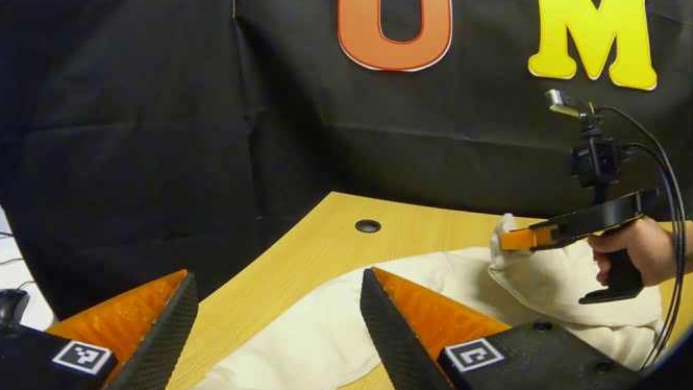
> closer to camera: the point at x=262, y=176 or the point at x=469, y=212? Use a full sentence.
Comparing the point at x=262, y=176 and the point at x=469, y=212, the smaller distance from the camera belongs to the point at x=469, y=212.
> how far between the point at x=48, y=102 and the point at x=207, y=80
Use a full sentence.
distance from the point at x=48, y=102 to the point at x=207, y=80 is roughly 15.1 inches
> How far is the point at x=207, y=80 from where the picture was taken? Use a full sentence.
Seen from the camera, the point at x=207, y=80 lies at a depth of 27.3 inches.
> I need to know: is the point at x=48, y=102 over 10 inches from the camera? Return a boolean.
True
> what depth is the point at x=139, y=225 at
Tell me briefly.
The point at x=139, y=225 is at a depth of 27.0 inches.
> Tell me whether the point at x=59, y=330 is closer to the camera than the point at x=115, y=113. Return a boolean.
True
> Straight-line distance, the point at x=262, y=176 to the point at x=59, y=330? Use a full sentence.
The point at x=59, y=330 lies at a distance from the point at x=262, y=176 of about 33.1 inches.
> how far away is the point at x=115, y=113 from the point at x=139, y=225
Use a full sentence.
distance from the point at x=139, y=225 to the point at x=115, y=113 is roughly 12.3 inches
